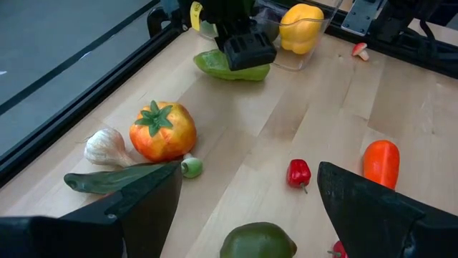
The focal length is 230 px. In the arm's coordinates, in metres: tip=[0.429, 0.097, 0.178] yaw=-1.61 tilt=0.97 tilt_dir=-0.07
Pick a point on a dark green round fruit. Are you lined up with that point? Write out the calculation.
Dark green round fruit: pixel (258, 240)
Going straight down, the gripper lands at: (235, 237)
Offset right in the image ≈ 0.021 m
Offset up in the image ≈ -0.004 m
Image right, in the arm's axes = (cos(yaw), sin(yaw)) = (cos(-1.61), sin(-1.61)) = (-0.039, -0.999)
Image up, in the arm's axes = (-sin(yaw), cos(yaw)) = (0.999, -0.039)
Move = offset right × image right + offset up × image up = 0.021 × (-0.039, -0.999) + (-0.004) × (0.999, -0.039) = (-0.005, -0.021) m
Goal = tip + move = (0.429, 0.097) + (-0.005, -0.021) = (0.424, 0.076) m
Length of the move = √((-0.005)² + (-0.021)²) = 0.022 m
Lined up (within 0.02 m)? 0.022 ≥ 0.02, so no
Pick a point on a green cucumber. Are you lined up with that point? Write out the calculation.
Green cucumber: pixel (107, 178)
Going straight down, the gripper lands at: (235, 237)
Offset right in the image ≈ -0.148 m
Offset up in the image ≈ 0.062 m
Image right, in the arm's axes = (cos(yaw), sin(yaw)) = (cos(-1.61), sin(-1.61)) = (-0.039, -0.999)
Image up, in the arm's axes = (-sin(yaw), cos(yaw)) = (0.999, -0.039)
Move = offset right × image right + offset up × image up = -0.148 × (-0.039, -0.999) + 0.062 × (0.999, -0.039) = (0.068, 0.145) m
Goal = tip + move = (0.429, 0.097) + (0.068, 0.145) = (0.497, 0.242) m
Length of the move = √(0.068² + 0.145²) = 0.160 m
Lined up (within 0.02 m)? 0.160 ≥ 0.02, so no
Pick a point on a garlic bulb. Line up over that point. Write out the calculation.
Garlic bulb: pixel (106, 146)
Going straight down, the gripper lands at: (235, 237)
Offset right in the image ≈ -0.157 m
Offset up in the image ≈ 0.100 m
Image right, in the arm's axes = (cos(yaw), sin(yaw)) = (cos(-1.61), sin(-1.61)) = (-0.039, -0.999)
Image up, in the arm's axes = (-sin(yaw), cos(yaw)) = (0.999, -0.039)
Move = offset right × image right + offset up × image up = -0.157 × (-0.039, -0.999) + 0.100 × (0.999, -0.039) = (0.106, 0.153) m
Goal = tip + move = (0.429, 0.097) + (0.106, 0.153) = (0.535, 0.250) m
Length of the move = √(0.106² + 0.153²) = 0.186 m
Lined up before the move (within 0.02 m)? 0.186 ≥ 0.02, so no
